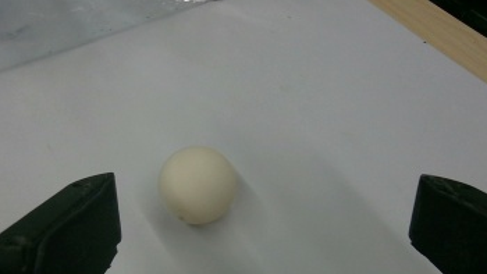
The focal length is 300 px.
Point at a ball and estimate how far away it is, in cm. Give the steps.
Pixel: (196, 184)
Edge pixels: (164, 168), (233, 203)
Size in the image = √((233 - 164)² + (203 - 168)²) = 77 px
Real size ≈ 3.8 cm
Depth = focal length · real size / size in the image = 300 · 3.8 / 77 = 14.8 cm
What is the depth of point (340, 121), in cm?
20.9
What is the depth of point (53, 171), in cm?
17.4
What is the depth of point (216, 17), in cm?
25.6
